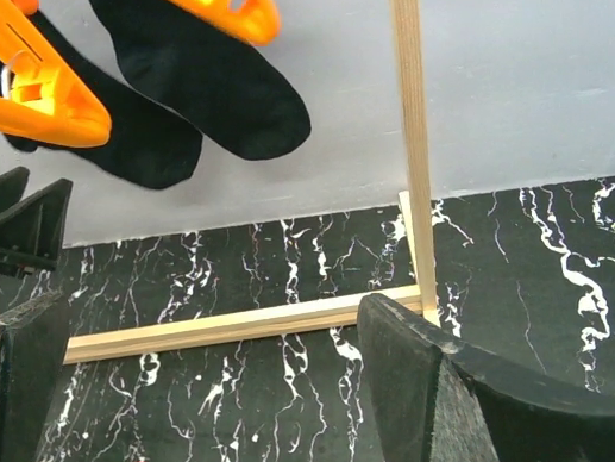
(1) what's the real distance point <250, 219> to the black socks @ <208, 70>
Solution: Somewhere around 25.3 centimeters.
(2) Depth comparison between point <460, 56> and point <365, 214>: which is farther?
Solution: It would be point <365, 214>.
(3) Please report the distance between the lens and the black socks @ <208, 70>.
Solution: That's 41.0 centimeters.
